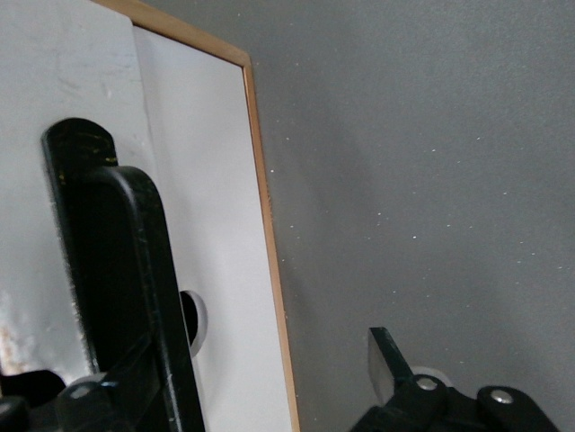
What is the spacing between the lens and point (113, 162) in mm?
157

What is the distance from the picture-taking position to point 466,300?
9.28 inches

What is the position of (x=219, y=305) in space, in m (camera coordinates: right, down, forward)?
(-0.044, 0.054, 0.218)

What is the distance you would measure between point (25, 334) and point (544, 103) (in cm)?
27.6

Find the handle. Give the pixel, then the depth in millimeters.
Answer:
(117, 288), 144 millimeters

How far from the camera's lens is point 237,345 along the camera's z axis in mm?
235

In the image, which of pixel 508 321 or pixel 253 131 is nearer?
pixel 508 321

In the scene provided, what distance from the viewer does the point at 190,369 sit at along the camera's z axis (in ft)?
0.452

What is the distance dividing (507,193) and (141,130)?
0.707ft

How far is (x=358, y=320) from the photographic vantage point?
273mm

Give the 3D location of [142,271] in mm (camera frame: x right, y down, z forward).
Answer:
(-53, 18, 125)

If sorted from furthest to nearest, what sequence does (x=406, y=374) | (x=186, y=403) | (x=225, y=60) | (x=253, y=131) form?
1. (x=253, y=131)
2. (x=225, y=60)
3. (x=186, y=403)
4. (x=406, y=374)

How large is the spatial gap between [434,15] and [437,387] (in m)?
0.216

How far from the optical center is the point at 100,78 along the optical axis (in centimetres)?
15.6

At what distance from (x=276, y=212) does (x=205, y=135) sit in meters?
0.094

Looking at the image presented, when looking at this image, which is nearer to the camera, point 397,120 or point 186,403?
point 186,403

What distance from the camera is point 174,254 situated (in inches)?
7.35

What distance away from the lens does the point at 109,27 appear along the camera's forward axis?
0.160 metres
